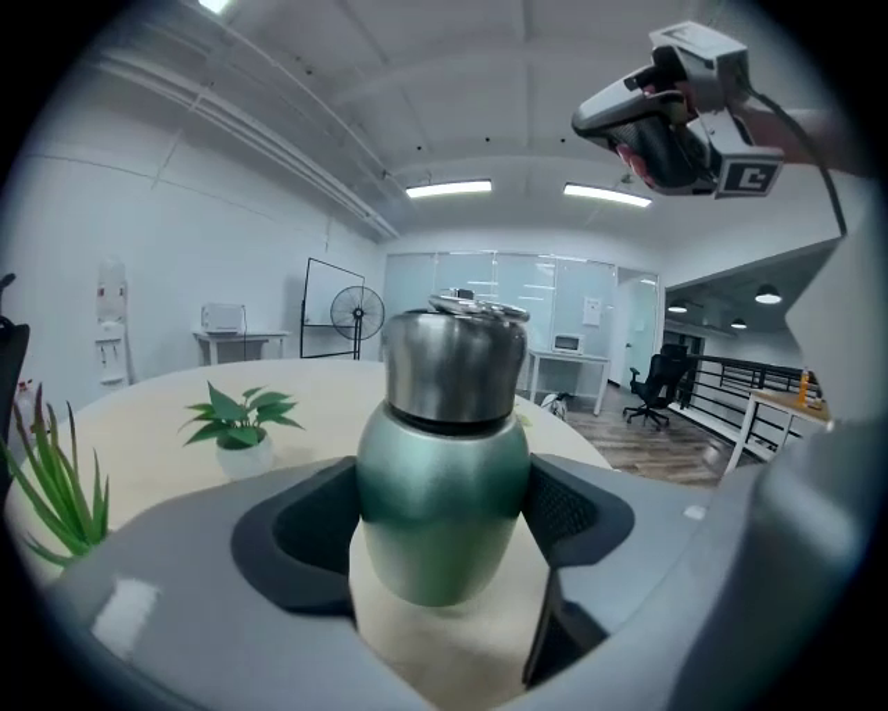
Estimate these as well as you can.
Hey, how wide's the steel lid at [454, 365]? Report lengths in millimeters.
63
What's the length of the vector from the green bottle at [446, 499] to the steel lid at [454, 365]? Report lengths in millimeters.
62
Estimate depth: the green bottle at [446, 499]. Report lengths in millimeters.
86
How far off is the steel lid at [454, 365] from whoever took this picture? Report lengths in millimeters.
88
